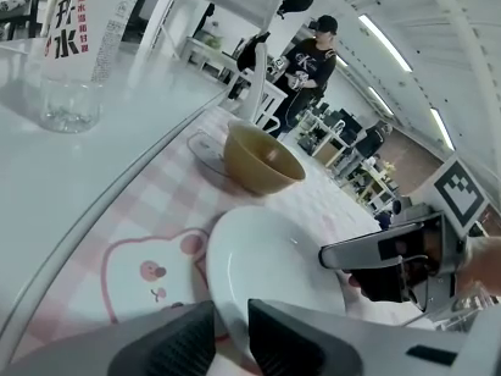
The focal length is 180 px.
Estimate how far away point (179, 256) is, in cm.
11.9
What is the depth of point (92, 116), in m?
0.145
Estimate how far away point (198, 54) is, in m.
1.137
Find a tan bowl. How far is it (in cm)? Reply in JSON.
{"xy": [257, 161], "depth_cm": 17.4}
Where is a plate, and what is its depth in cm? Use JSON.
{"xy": [261, 254], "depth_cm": 16.0}
